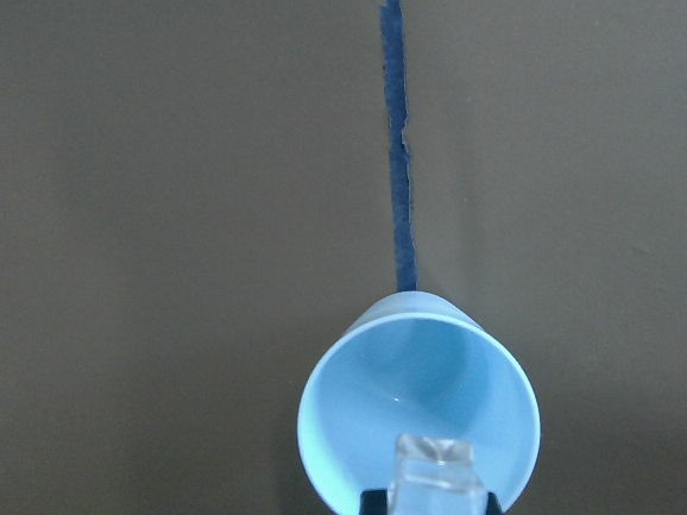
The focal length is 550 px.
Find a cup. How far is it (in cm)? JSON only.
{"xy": [416, 369], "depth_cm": 25.2}
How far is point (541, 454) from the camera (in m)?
0.26
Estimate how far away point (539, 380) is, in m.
0.26
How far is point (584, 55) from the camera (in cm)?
24.1
